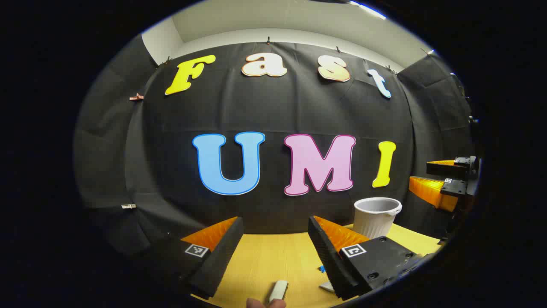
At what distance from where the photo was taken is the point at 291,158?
23.33 inches

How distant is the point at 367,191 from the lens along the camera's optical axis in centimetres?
61.5

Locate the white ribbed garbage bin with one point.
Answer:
(377, 216)

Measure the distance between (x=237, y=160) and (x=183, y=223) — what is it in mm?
543

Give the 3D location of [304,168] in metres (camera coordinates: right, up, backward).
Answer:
(0.144, -0.062, -0.593)

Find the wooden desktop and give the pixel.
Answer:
(264, 260)

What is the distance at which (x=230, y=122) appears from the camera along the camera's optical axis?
575mm

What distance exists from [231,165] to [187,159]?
0.229 metres

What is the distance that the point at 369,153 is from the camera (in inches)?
24.00

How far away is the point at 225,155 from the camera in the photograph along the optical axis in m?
0.575

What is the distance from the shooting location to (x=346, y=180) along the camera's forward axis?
0.601 m

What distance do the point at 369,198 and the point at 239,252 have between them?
27.03 inches

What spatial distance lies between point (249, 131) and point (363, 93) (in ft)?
2.359

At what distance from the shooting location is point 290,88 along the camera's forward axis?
1.950 ft

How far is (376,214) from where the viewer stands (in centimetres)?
38.6

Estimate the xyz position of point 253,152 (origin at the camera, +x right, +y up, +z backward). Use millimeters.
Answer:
(-81, 16, -580)
